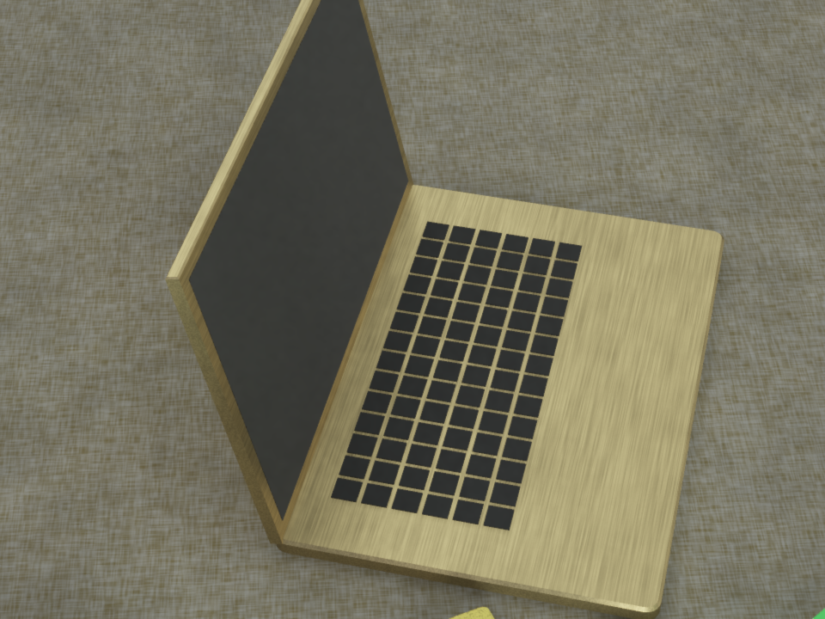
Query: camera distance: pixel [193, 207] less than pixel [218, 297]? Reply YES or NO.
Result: NO
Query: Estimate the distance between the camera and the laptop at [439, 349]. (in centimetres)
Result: 124.6 cm
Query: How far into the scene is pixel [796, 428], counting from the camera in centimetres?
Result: 121.2 cm
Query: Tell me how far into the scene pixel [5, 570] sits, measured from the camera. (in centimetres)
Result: 112.7 cm
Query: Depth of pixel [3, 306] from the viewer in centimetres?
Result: 129.2 cm
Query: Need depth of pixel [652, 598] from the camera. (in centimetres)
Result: 109.8 cm
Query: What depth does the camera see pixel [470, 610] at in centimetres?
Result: 107.8 cm
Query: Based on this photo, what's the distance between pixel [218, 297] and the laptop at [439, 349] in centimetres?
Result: 24.1 cm
